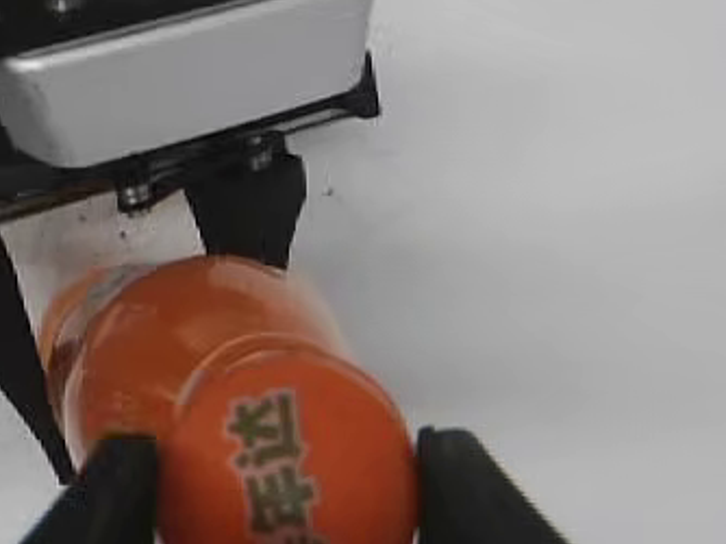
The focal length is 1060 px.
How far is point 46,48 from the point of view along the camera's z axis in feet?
0.581

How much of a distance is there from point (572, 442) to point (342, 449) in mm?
341

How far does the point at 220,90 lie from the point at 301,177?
0.090 meters

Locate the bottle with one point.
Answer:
(124,338)

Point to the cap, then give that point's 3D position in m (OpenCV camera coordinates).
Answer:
(285, 477), at (-0.008, 0.021, 0.110)

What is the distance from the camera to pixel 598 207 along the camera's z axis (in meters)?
0.446

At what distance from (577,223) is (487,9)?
0.306 ft

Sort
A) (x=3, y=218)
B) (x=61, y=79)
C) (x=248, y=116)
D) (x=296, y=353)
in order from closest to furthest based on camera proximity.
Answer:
(x=296, y=353) < (x=61, y=79) < (x=248, y=116) < (x=3, y=218)

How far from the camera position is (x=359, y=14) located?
20.1 cm

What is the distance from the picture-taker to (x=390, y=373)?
0.414 meters

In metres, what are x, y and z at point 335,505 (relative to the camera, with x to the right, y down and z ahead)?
(-0.003, 0.024, 0.111)

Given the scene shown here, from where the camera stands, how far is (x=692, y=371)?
45.7cm

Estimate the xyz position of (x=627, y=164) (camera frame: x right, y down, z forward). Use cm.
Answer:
(10.9, -4.4, 45.1)

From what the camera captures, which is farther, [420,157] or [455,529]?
[420,157]

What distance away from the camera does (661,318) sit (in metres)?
0.453

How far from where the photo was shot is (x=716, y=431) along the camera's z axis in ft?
1.507

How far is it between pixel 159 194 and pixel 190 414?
0.503ft

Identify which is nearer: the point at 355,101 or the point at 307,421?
the point at 307,421

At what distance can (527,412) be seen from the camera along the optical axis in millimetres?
432
